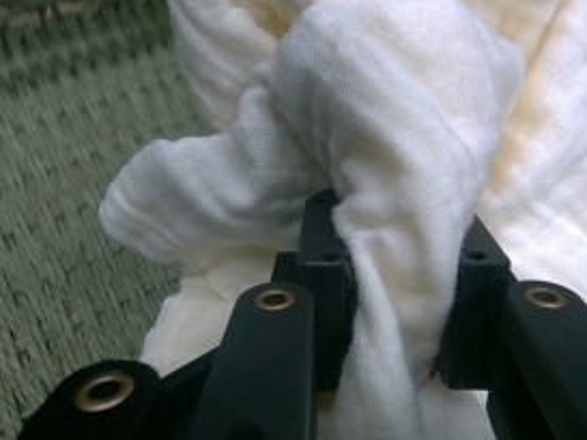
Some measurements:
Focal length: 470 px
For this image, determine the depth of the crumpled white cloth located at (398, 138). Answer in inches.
~3 in
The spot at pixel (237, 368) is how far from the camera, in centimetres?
~6 cm
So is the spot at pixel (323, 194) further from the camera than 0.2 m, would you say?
No
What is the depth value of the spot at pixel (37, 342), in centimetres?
~20 cm
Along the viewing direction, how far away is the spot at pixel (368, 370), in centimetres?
~8 cm
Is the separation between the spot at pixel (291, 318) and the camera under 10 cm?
Yes
